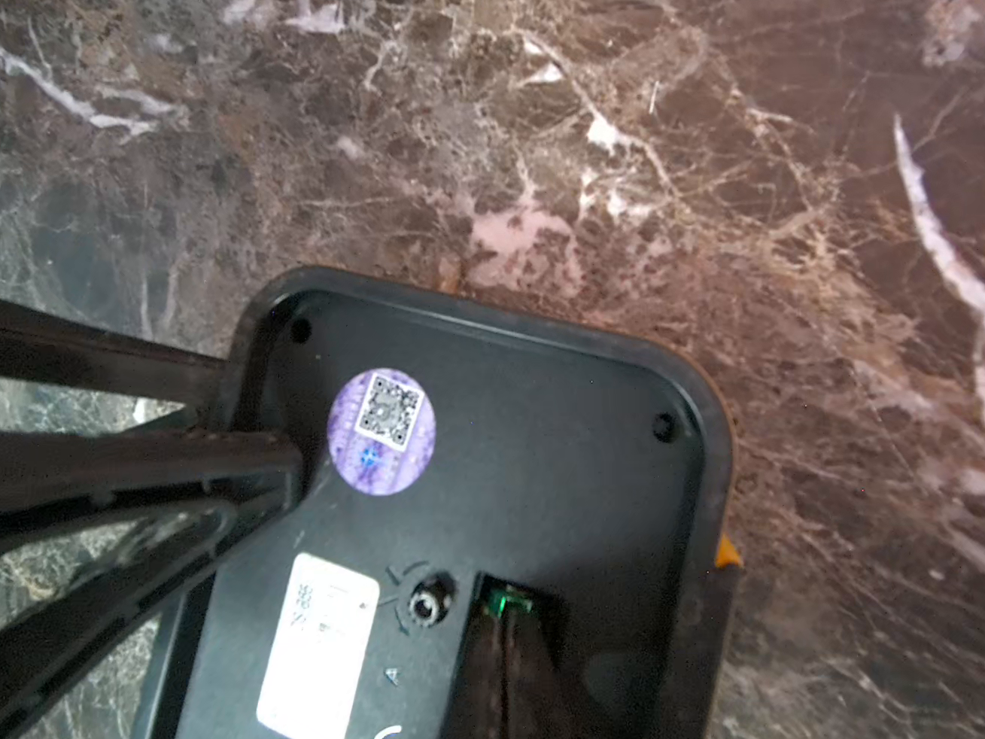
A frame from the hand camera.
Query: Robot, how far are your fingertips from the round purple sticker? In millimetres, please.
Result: 45
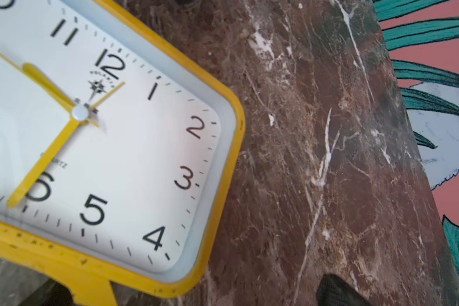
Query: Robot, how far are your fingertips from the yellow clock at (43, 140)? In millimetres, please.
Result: 92
